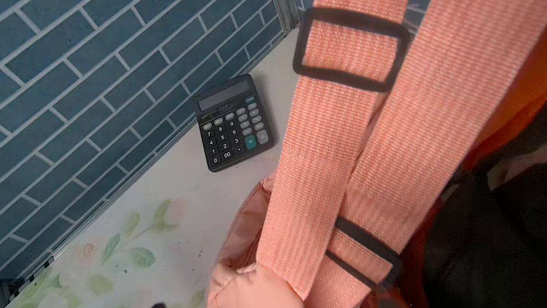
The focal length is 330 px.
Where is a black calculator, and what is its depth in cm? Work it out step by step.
Pixel: (228, 106)
Edge pixels: (200, 135), (264, 108)
Size in pixels = sqrt((264 - 200)^2 + (135 - 108)^2) = 69 px
Physical size ≈ 11.8 cm
Distance from the camera = focal length * physical size / size in pixels = 330 * 11.8 / 69 = 56.4 cm
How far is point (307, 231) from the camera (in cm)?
16.7
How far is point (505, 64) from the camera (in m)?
0.114
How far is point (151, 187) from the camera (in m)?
0.571
